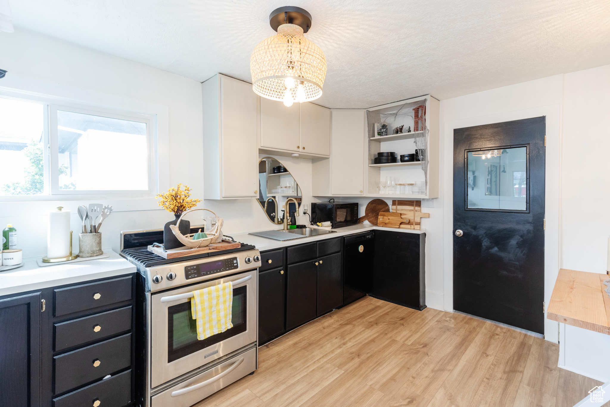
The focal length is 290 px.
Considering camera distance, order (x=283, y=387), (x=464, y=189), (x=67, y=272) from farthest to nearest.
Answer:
1. (x=464, y=189)
2. (x=283, y=387)
3. (x=67, y=272)

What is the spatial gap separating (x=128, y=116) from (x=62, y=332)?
1616 mm

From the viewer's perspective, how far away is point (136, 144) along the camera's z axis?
2.43 m

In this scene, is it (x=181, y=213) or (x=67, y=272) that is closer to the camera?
(x=67, y=272)

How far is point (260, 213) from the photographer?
10.7 ft

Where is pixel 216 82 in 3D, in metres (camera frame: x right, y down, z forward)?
(-0.76, -1.05, 2.54)

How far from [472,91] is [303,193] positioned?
214cm

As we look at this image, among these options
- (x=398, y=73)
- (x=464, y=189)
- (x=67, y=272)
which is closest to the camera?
(x=67, y=272)

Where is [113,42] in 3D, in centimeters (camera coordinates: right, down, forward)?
(-133, -112, 203)

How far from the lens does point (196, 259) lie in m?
1.88

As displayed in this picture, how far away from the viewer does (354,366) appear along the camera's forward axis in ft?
7.47

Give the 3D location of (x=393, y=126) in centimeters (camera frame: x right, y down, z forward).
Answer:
(112, -98, 371)

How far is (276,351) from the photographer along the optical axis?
2.47 meters

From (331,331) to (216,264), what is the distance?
1.45 m

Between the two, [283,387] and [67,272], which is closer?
[67,272]

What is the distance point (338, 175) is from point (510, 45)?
2.03 meters

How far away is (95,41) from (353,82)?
81.2 inches

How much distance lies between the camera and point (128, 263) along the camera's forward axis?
1811mm

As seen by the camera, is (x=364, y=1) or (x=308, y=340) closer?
(x=364, y=1)

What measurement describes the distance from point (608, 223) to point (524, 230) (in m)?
0.56

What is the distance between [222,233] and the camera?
2.78m

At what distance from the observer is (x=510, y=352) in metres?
2.46

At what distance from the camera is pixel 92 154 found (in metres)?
2.24
